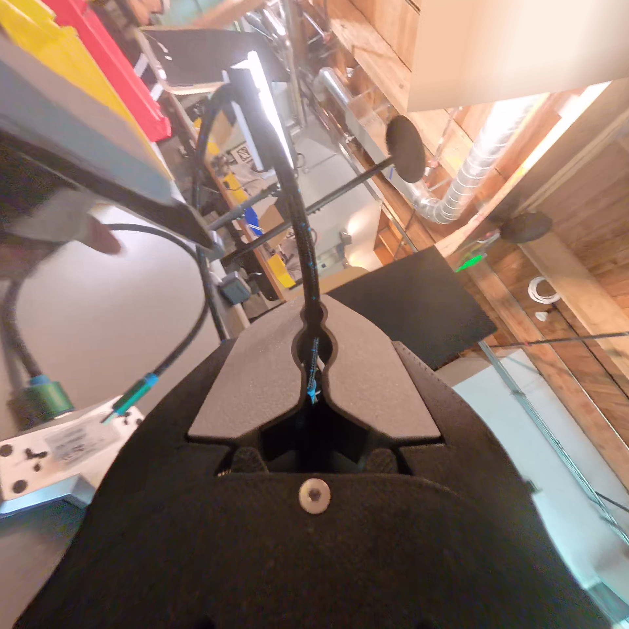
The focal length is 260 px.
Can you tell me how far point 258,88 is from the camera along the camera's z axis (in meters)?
0.688

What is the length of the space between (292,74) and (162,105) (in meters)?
3.010

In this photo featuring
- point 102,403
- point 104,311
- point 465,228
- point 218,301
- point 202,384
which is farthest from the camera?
point 465,228

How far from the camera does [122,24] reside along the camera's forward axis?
324.4 centimetres

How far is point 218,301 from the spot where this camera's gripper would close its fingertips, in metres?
0.563

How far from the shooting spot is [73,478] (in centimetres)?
17.0

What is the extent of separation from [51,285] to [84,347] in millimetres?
68

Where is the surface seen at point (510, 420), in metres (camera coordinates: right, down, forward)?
(3.088, 1.672, 4.163)

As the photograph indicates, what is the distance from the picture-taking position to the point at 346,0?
3.658m

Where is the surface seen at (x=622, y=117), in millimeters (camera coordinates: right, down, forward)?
(1835, -1174, 1570)

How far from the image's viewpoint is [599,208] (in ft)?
7.529

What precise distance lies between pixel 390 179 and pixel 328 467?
4.114 meters

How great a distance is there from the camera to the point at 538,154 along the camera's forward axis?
1425mm

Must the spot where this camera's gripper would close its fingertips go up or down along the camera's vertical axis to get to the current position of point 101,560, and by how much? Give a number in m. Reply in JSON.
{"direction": "down", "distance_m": 0.047}

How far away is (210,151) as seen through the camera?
2.489 meters

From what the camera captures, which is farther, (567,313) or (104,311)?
(567,313)

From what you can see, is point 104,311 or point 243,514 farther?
point 104,311

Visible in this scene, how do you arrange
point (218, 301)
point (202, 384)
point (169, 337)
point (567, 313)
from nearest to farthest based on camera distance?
point (202, 384), point (169, 337), point (218, 301), point (567, 313)

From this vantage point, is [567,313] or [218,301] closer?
[218,301]

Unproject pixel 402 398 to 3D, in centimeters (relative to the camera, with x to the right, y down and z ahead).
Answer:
(2.5, 2.4, 7.4)

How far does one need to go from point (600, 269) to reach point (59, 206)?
3.789 meters

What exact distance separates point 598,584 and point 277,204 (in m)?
6.452

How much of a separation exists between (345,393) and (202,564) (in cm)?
4.6

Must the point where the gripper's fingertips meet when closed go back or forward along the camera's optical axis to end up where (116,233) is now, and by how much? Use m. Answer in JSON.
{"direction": "forward", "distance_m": 0.255}

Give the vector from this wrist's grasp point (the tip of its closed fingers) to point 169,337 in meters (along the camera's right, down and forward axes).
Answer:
(-0.212, 0.042, 0.241)

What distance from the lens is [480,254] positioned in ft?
11.179

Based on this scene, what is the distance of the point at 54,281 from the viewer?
26.0 centimetres
